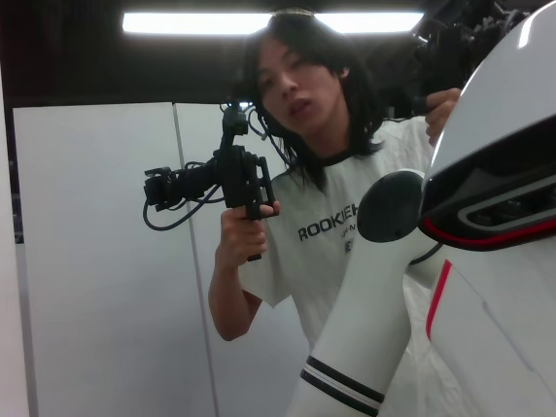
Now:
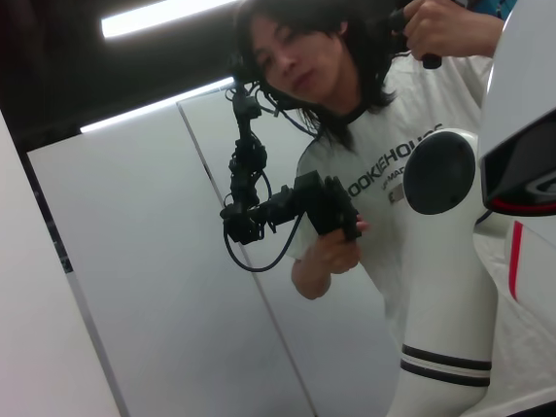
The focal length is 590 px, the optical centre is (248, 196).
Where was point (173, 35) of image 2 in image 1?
[190, 48]
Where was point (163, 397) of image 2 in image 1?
[76, 383]
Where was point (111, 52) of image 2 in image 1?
[127, 46]
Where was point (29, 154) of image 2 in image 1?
[15, 110]
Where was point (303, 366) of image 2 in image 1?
[222, 391]
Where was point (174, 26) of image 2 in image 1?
[193, 40]
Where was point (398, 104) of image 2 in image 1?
[379, 162]
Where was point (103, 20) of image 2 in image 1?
[126, 14]
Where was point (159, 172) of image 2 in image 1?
[137, 164]
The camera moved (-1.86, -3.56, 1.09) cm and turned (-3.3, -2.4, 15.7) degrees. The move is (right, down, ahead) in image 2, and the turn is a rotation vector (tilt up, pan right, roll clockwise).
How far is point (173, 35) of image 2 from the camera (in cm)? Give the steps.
Match in image 1: (190, 48)
Lens distortion: small
Corrected for the turn = (190, 48) rotated by (3.3, 2.4, -15.7) degrees = (171, 31)
Parallax in y = 31 − 35 = -4 px, too small to triangulate
Depth by eye ≈ 455.0 cm
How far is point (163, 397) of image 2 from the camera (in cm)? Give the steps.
Match in image 1: (76, 383)
Lens distortion: small
Corrected for the turn = (76, 383) rotated by (3.3, 2.4, -15.7) degrees = (156, 380)
Parallax in y = 380 − 397 = -17 px
Pixels from centre = 380 − 196 = 184 px
Depth = (focal length × move down − pixels from centre × move ahead) ÷ parallax = (590 × (-3.56) − 184 × 1.09) ÷ (-17) = (-2100.4 − 200.56) ÷ (-17) = -2300.96 ÷ (-17) = 135.4 cm
